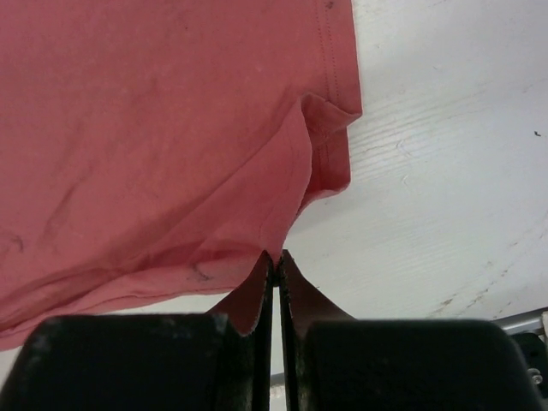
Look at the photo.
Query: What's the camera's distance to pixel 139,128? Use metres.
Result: Approximately 0.224 m
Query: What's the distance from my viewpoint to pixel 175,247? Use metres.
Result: Approximately 0.255 m
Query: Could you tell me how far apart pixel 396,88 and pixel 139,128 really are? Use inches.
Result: Approximately 6.7 in
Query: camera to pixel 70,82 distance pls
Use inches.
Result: Approximately 8.5 in
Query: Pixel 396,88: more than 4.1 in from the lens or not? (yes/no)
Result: Yes
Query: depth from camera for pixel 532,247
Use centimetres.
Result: Approximately 24.7 cm
